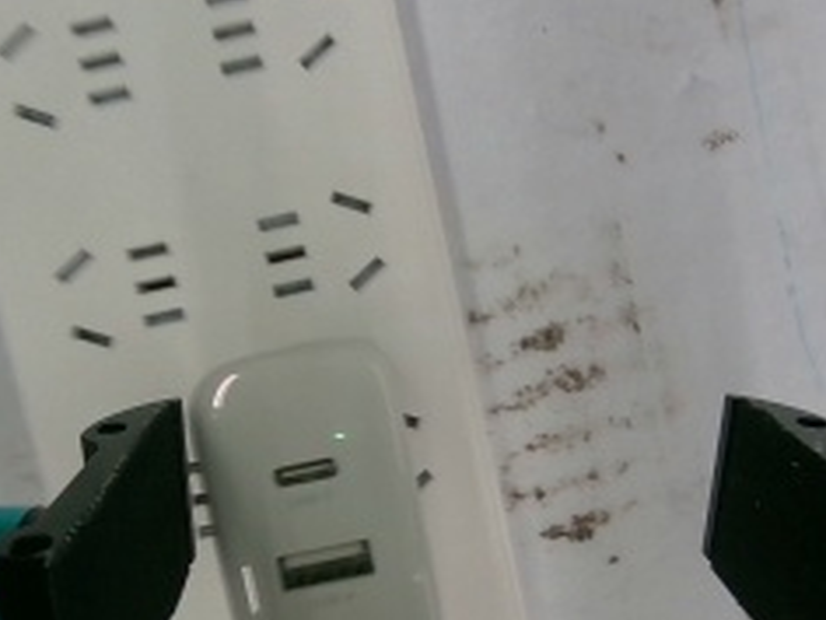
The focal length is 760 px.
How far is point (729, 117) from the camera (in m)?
0.171
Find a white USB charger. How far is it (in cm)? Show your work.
Location: (320, 523)
Opposite edges: (218, 546), (417, 502)
Size in the image = √((417 - 218)² + (546 - 502)²) = 204 px
Physical size ≈ 3.8 cm
Depth = focal length × physical size / size in the image = 760 × 3.8 / 204 = 14.2 cm
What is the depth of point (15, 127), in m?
0.140
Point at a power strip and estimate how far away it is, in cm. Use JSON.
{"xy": [159, 194], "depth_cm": 14.2}
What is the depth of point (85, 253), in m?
0.143
